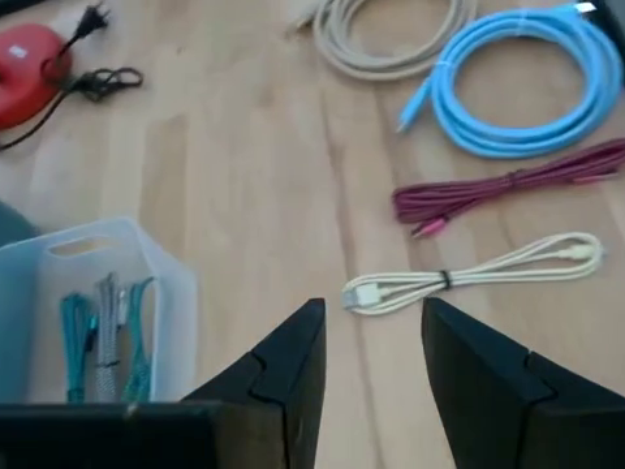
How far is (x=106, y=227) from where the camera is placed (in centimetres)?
30.9

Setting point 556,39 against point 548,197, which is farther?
point 556,39

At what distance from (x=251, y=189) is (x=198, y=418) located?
34.7 cm

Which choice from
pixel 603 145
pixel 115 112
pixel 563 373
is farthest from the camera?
pixel 115 112

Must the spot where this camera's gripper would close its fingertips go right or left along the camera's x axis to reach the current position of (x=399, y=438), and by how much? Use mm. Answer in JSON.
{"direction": "right", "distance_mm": 39}

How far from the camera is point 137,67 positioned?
1.626ft

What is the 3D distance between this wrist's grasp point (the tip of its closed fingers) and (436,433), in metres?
0.191

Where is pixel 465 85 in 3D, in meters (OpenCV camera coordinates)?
(0.130, -0.127, 0.352)

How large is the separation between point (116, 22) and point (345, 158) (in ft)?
1.290

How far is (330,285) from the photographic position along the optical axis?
317mm

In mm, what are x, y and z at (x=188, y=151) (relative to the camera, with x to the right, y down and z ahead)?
(-120, -80, 416)

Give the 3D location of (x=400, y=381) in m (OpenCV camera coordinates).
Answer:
(0.058, 0.097, 0.275)

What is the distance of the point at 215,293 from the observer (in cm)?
34.4

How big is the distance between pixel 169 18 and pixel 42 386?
421mm

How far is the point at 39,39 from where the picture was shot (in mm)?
527

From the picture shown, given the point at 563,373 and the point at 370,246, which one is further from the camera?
the point at 370,246

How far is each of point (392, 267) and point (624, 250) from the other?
15.3 centimetres

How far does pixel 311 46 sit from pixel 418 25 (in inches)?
4.17

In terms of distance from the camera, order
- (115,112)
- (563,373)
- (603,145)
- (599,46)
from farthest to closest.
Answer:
(115,112), (599,46), (603,145), (563,373)

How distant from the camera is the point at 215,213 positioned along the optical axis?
376 millimetres

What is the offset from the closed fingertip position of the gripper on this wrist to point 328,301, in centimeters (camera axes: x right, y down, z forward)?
(-0.3, 3.0, 20.4)

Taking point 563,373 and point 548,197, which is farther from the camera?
point 548,197

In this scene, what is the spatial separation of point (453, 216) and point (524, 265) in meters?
0.059

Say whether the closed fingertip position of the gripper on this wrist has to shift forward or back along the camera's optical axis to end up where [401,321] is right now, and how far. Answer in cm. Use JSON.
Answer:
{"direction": "forward", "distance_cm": 18.2}

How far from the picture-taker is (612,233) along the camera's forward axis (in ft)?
0.892

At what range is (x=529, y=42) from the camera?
1.150 ft

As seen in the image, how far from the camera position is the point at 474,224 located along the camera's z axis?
30.3cm
